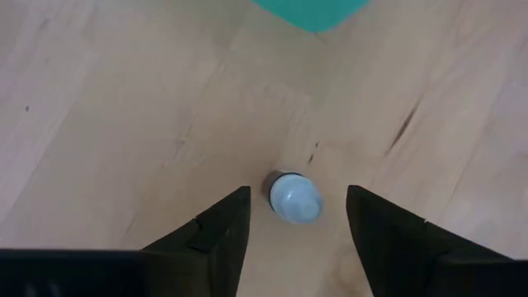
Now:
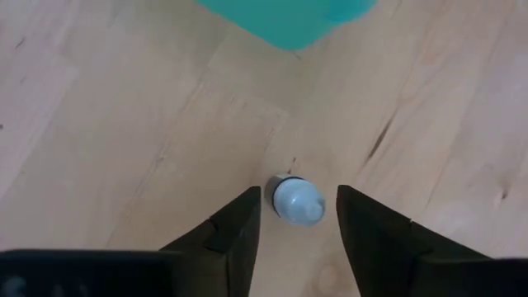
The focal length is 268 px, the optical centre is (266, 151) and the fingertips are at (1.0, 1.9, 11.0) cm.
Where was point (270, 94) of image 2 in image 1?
[291, 78]
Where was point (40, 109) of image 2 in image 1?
[61, 92]
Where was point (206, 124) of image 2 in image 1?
[226, 110]
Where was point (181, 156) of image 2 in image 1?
[201, 142]
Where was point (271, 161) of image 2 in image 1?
[291, 147]
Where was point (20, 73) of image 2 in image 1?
[43, 55]
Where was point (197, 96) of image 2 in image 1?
[217, 80]
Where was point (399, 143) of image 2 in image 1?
[425, 130]
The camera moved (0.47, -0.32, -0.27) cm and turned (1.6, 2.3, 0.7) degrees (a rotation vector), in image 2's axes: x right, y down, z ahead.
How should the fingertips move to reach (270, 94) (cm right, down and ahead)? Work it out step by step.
Same point in image 1: (291, 78)
Lens distortion: small
With the camera's turn undone = (291, 78) rotated by (-1.6, -2.3, -0.7) degrees = (279, 86)
Disparity in x = 279 - 270 = 9 px, too small to triangulate
Depth by eye ≈ 13.4 cm
Right of the camera = (x - centre x) × depth / focal length = (270 - 266) × 13.4 / 268 = 0.2 cm
Down from the camera = (y - centre y) × depth / focal length = (94 - 151) × 13.4 / 268 = -2.9 cm
From the fingertips = (right, down, depth) - fingertips = (0.2, -2.9, 13.4) - (1.0, 1.9, 11.0) = (-0.8, -4.8, 2.4) cm
Would closing now pinch that exact spot? no
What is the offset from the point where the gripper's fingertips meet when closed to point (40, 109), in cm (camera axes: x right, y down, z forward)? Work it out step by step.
Same point in image 1: (61, 92)
Lens distortion: small
With the camera's turn undone = (61, 92) rotated by (-1.6, -2.3, -0.7) degrees = (44, 101)
Disparity in y = 101 - 109 = -8 px, too small to triangulate
Depth by eye ≈ 11.5 cm
Right of the camera ≈ -9.9 cm
Down from the camera ≈ -1.8 cm
From the fingertips = (right, down, depth) - fingertips = (-9.9, -1.8, 11.5) - (1.0, 1.9, 11.0) = (-10.9, -3.7, 0.5) cm
Would closing now pinch that exact spot? no
